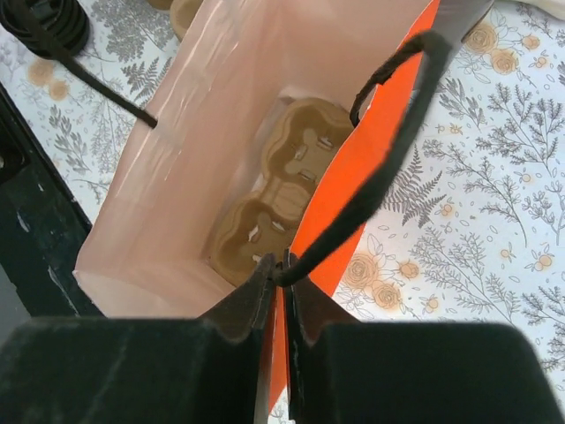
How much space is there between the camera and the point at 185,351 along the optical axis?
0.032 metres

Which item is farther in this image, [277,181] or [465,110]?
[465,110]

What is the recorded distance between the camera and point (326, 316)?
3.20 inches

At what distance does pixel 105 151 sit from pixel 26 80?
164 millimetres

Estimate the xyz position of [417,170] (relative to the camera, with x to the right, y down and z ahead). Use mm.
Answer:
(157, -54, 404)

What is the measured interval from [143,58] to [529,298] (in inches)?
21.75

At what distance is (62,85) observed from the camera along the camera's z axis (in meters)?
0.470

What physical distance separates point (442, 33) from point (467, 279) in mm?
255

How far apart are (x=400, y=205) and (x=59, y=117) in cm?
46.0

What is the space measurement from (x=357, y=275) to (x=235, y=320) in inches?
13.33

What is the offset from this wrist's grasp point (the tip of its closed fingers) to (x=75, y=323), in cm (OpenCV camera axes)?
(-1.9, -0.9, -11.5)

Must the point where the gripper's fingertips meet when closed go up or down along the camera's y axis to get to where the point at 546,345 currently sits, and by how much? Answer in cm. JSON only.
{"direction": "down", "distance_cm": 12.1}

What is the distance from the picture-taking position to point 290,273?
0.112m

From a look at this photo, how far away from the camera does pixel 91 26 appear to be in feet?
1.557

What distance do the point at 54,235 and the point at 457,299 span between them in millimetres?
503

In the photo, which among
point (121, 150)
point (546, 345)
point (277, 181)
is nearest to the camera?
point (277, 181)

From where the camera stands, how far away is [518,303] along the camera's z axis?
0.376 m

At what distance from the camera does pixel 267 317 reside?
0.080 m

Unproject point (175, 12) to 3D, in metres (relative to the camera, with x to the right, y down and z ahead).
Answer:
(-0.124, -0.233, 0.394)

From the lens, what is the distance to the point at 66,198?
45.2 cm

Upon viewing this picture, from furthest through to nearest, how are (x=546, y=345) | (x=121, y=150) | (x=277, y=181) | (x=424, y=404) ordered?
(x=121, y=150) > (x=546, y=345) > (x=277, y=181) > (x=424, y=404)

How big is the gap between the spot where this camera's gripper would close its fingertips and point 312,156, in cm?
20.9

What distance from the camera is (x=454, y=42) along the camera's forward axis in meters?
0.330

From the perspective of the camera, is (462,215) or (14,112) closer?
(462,215)

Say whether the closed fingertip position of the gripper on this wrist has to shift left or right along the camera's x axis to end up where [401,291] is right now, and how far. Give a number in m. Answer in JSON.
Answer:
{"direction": "right", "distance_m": 0.136}

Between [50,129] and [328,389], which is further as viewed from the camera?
[50,129]

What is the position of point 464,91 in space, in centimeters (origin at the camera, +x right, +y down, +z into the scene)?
(21.6, -14.8, 40.8)
